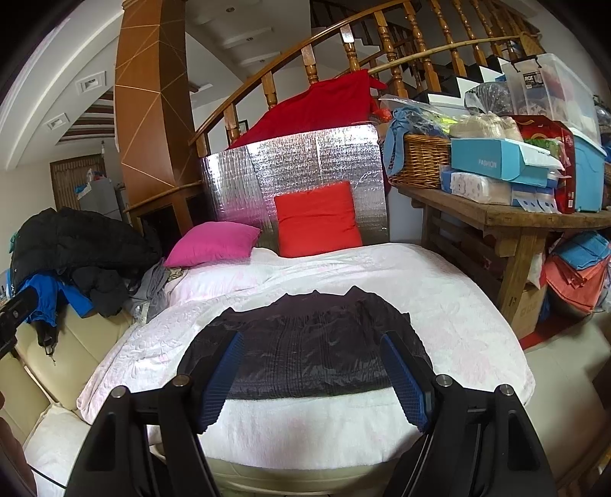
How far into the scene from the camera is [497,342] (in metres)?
0.403

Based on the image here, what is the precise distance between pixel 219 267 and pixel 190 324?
30.8 cm

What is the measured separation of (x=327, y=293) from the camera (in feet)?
2.294

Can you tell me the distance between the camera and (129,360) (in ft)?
1.824

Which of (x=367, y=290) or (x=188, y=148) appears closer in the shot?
(x=367, y=290)

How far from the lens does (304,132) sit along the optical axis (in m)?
1.099

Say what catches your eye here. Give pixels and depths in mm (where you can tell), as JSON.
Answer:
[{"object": "white-covered bed", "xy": [458, 306], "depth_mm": 551}, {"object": "wooden table", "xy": [516, 226]}, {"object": "silver foil panel", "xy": [298, 172], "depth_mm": 1206}]

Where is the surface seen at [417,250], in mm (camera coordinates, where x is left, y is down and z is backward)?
(-465, -77, -930)

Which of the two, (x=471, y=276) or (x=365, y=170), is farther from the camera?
(x=365, y=170)

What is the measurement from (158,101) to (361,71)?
1.129m

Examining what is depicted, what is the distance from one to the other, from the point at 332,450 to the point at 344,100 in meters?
1.402

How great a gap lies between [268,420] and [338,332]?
0.755 ft

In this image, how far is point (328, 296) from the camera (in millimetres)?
682

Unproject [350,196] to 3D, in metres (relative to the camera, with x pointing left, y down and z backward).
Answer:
(-0.217, -0.382, -1.191)

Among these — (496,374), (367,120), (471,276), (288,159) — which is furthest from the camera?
(288,159)

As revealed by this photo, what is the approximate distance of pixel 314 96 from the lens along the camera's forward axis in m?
1.017

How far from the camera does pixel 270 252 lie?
1.065 m

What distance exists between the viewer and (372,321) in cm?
49.5
